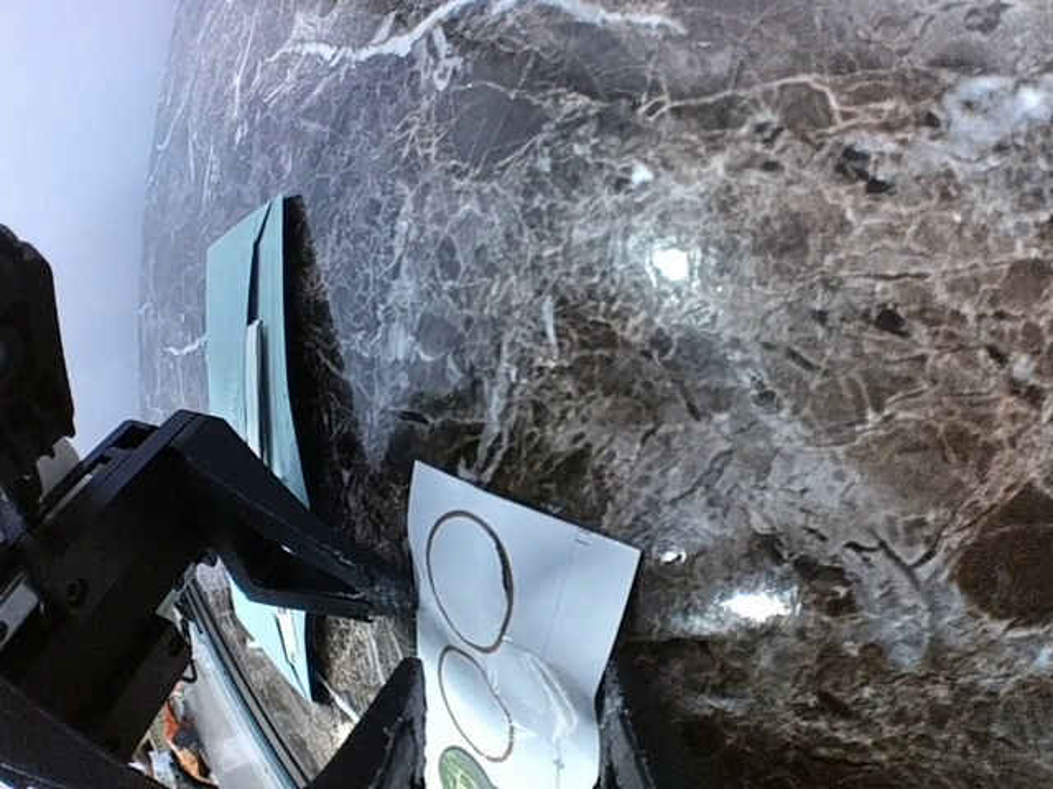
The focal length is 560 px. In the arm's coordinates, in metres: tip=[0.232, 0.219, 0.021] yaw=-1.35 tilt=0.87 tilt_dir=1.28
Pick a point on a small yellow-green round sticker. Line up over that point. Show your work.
Small yellow-green round sticker: pixel (451, 763)
Spot straight below the gripper: (561, 656)
Offset right in the picture ≈ -0.040 m
Offset up in the picture ≈ -0.055 m
Picture right, in the arm's axes = (cos(yaw), sin(yaw)) = (cos(-1.35), sin(-1.35)) = (0.219, -0.976)
Picture up, in the arm's axes = (-sin(yaw), cos(yaw)) = (0.976, 0.219)
Move = offset right × picture right + offset up × picture up = -0.040 × (0.219, -0.976) + (-0.055) × (0.976, 0.219) = (-0.062, 0.027) m
New position = tip + move = (0.232, 0.219) + (-0.062, 0.027) = (0.170, 0.246) m
Length of the move = √((-0.062)² + 0.027²) = 0.068 m
Lined up already (within 0.02 m)? 0.068 ≥ 0.02, so no
